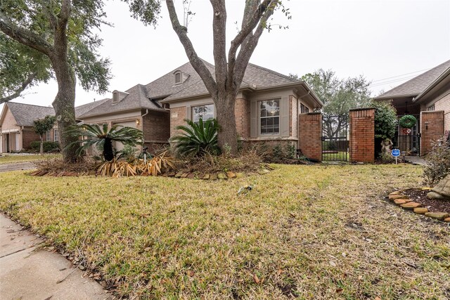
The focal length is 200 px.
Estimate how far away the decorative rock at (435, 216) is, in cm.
228.9
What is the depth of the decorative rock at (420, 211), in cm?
246.5
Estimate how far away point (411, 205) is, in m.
2.62
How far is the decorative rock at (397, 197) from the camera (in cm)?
297.1
